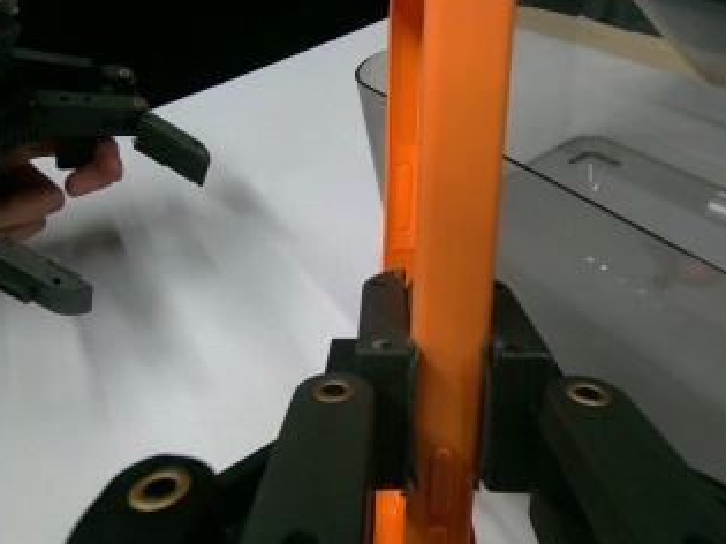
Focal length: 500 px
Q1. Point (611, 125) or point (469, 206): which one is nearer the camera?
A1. point (469, 206)

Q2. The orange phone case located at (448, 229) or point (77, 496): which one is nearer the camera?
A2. the orange phone case located at (448, 229)

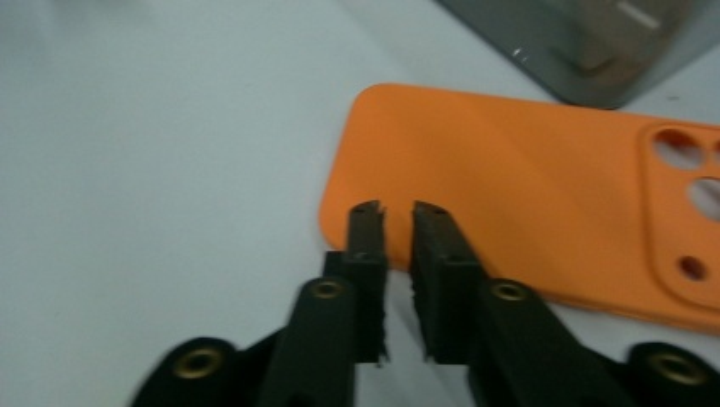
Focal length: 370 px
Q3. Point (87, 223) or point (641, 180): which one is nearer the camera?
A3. point (641, 180)

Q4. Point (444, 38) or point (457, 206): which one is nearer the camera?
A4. point (457, 206)

